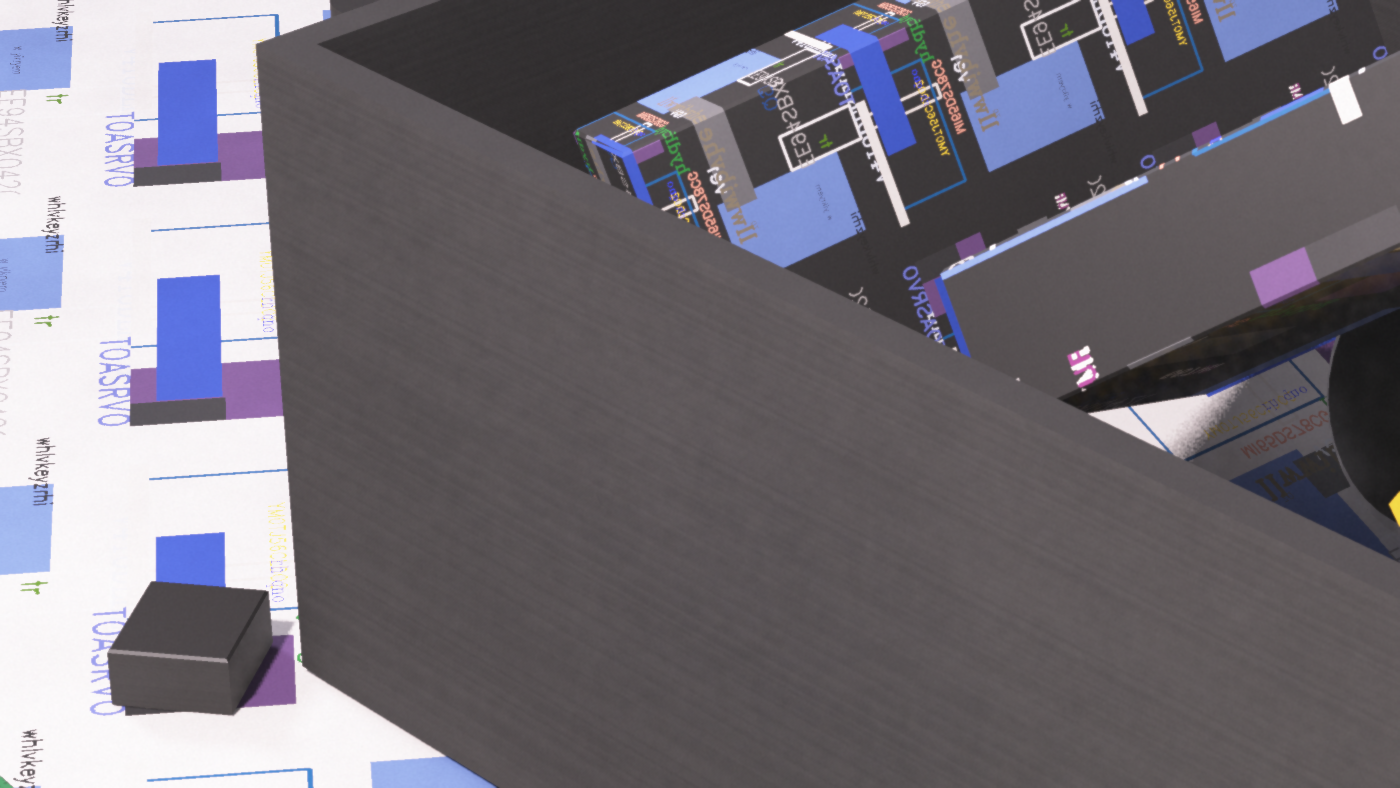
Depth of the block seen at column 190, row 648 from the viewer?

131.5 centimetres

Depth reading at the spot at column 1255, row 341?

115.6 centimetres

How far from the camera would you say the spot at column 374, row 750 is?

130.1 centimetres

